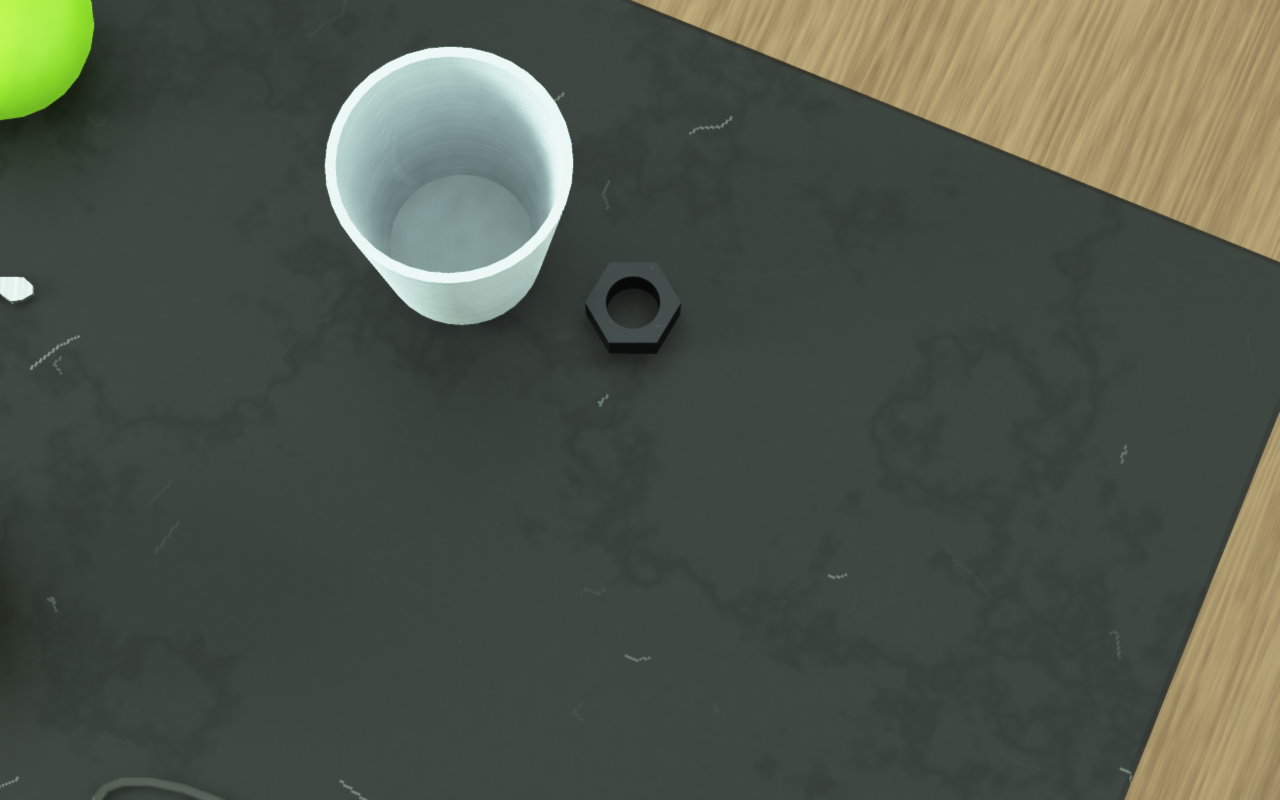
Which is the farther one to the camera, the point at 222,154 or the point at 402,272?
the point at 222,154

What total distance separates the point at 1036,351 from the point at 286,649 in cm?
25.0

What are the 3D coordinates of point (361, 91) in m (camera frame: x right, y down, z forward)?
(-0.082, -0.091, 1.148)

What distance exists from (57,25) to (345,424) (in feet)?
0.49

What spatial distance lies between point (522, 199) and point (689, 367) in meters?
0.07

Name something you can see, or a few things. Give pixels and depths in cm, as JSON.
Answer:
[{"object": "nut", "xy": [620, 282], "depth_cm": 121.0}]

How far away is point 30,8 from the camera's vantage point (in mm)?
1189

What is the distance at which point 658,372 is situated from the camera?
1.21 meters

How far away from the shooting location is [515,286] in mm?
1179

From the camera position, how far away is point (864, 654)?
46.89 inches

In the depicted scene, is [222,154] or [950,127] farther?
[950,127]

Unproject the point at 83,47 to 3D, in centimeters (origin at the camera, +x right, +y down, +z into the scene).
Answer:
(-17.2, -10.9, 120.7)

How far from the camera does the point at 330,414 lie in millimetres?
1210

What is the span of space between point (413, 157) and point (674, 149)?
0.281ft

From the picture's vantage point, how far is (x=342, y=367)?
1.21 meters

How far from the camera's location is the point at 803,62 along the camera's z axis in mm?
2034

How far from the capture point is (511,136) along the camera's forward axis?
1188mm

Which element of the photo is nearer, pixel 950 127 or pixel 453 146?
pixel 453 146
